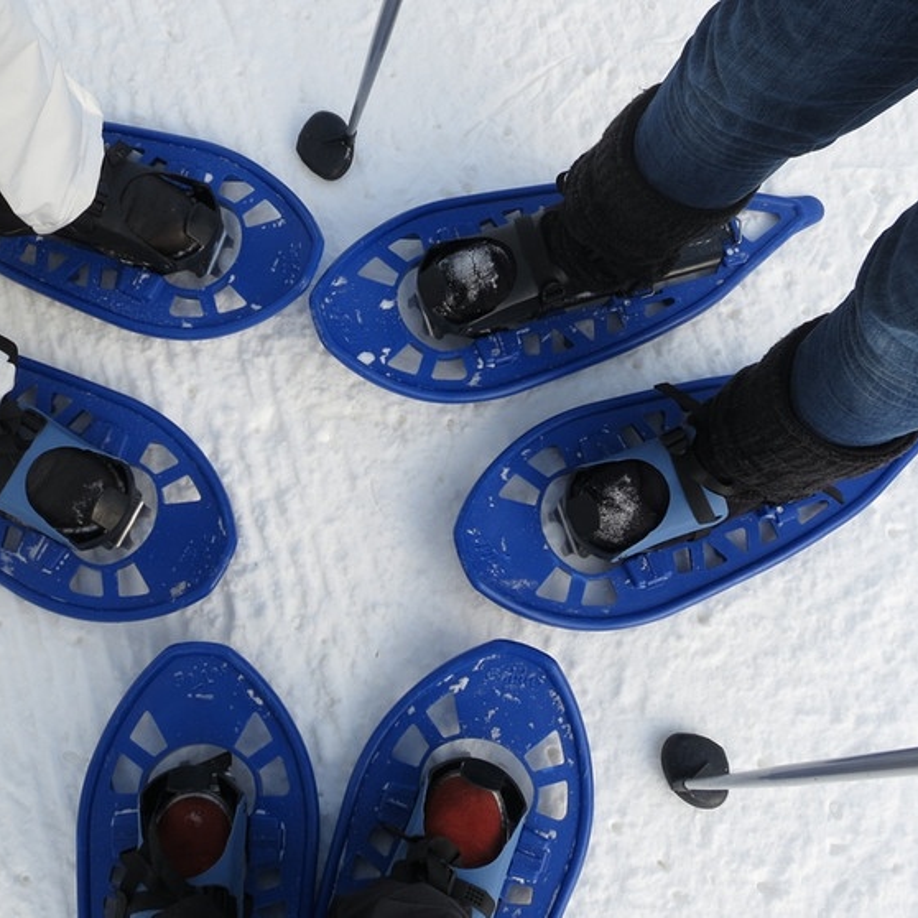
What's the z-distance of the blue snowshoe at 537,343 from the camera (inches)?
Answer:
~49.3 in
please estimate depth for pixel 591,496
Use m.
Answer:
~1.171 m
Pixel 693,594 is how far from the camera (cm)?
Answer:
~121.6 cm
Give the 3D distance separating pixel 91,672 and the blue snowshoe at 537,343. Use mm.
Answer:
~587 mm
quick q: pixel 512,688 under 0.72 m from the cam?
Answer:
Nope
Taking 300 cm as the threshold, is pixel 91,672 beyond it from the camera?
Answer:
Nope
